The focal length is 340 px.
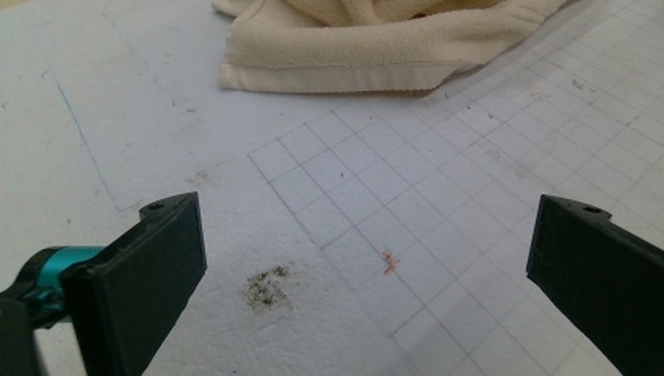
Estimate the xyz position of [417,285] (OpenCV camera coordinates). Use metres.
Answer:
(0.037, 0.043, 0.149)

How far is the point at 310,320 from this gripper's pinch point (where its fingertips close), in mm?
58

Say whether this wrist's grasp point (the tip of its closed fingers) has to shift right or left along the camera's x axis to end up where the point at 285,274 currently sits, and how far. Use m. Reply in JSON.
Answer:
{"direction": "left", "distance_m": 0.030}

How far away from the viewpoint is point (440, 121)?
0.682ft

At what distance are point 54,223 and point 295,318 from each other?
5.11 inches

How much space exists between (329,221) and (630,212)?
0.502 feet

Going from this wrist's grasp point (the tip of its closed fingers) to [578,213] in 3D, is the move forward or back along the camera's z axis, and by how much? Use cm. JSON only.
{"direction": "back", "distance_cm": 3.2}

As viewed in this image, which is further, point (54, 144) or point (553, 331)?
point (54, 144)

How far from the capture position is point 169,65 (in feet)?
0.780

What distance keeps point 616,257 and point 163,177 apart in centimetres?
18.8

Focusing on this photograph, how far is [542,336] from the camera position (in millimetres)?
138

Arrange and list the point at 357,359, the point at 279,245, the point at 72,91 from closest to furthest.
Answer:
1. the point at 357,359
2. the point at 279,245
3. the point at 72,91

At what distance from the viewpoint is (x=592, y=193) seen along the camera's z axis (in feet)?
0.584

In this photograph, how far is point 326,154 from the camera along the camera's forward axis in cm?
19.2

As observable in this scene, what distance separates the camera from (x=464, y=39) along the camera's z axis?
21.2cm

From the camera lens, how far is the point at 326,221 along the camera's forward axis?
16.7cm

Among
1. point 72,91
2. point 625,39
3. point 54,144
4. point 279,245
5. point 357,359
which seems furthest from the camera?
point 625,39

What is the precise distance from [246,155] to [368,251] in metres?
0.087

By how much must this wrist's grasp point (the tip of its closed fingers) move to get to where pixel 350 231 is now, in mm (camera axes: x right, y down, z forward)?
(-1, 13, 52)

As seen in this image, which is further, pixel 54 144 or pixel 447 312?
pixel 54 144

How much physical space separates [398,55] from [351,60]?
0.028 metres

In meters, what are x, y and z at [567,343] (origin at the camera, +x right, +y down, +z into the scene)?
(0.095, 0.063, 0.136)

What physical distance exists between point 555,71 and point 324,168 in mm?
183

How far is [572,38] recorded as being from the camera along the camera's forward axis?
10.32 inches

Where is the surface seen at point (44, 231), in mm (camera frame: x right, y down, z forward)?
(-140, 21, 164)

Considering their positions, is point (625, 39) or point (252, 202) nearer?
point (252, 202)

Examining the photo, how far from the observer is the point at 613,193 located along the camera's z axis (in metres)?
0.178
